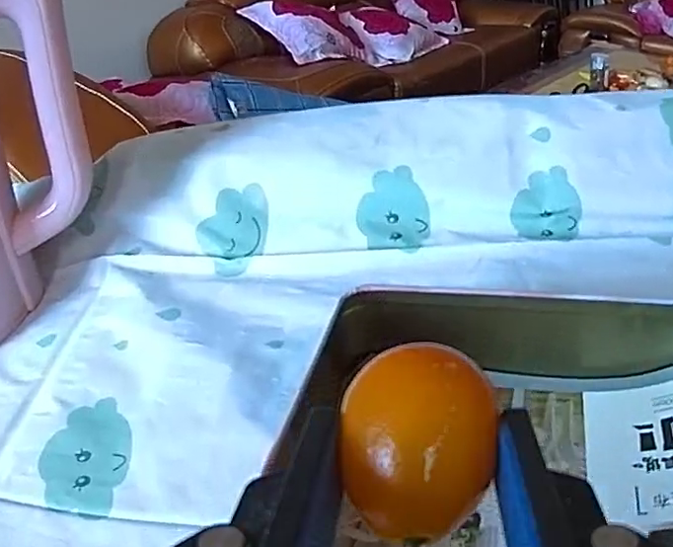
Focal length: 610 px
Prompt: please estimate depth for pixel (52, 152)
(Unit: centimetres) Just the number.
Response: 30.5

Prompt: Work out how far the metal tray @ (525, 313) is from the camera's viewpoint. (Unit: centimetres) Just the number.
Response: 22.8

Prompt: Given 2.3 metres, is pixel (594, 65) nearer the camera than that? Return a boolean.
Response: true

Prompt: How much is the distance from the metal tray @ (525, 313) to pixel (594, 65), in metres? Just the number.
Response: 1.684

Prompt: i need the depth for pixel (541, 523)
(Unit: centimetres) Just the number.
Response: 7.8

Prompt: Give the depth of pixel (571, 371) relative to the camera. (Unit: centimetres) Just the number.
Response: 23.7

